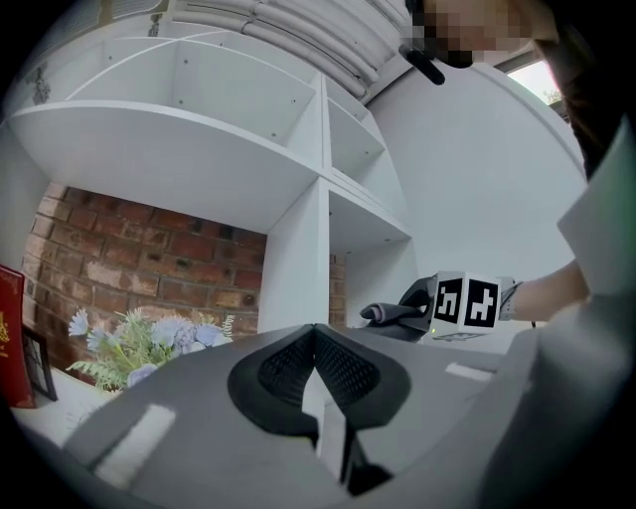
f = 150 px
Camera distance of point (x=398, y=351) (cm)? Just the number.
6.1
What's the z-distance of point (x=201, y=224) from the camera (cm)? Just the number.
34.3
does point (x=192, y=188) exceed 9.5 cm in distance from the camera
Yes or no?
yes
What distance separates point (x=302, y=145) from the camera (cm)? Just the number.
24.7
Point (x=389, y=330) further away than point (x=342, y=386)? Yes or no?
yes
